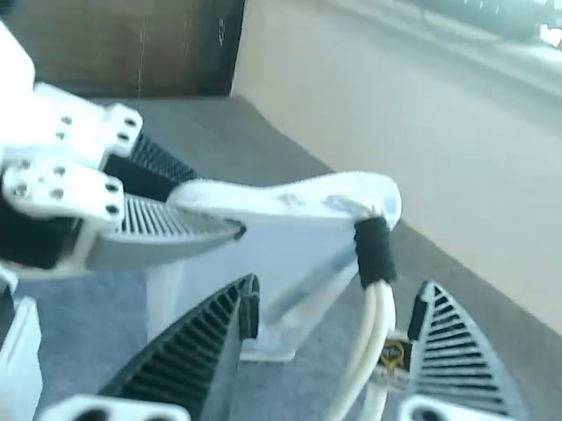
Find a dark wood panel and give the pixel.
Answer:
[133,45]

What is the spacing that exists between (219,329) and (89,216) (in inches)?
2.76

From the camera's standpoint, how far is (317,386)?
33.8 centimetres

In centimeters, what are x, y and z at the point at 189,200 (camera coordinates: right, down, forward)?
(-4.8, -0.5, 18.5)

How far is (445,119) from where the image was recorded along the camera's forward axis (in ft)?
1.821

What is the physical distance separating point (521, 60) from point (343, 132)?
11.02 inches

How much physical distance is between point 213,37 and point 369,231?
2.434 feet

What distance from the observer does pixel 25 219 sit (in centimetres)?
13.2

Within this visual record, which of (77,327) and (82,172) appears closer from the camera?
(82,172)

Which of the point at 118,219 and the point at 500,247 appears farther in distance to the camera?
the point at 500,247

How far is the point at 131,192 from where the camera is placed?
0.185 m

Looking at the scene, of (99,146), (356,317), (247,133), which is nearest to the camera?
(99,146)

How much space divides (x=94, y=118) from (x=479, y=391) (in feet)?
0.580

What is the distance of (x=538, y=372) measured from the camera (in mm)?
429

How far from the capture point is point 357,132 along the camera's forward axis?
66.1 cm

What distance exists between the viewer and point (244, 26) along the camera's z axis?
812 mm

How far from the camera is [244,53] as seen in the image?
2.710 ft

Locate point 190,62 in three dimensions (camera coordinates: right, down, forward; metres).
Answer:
(-0.209, -0.304, 0.815)
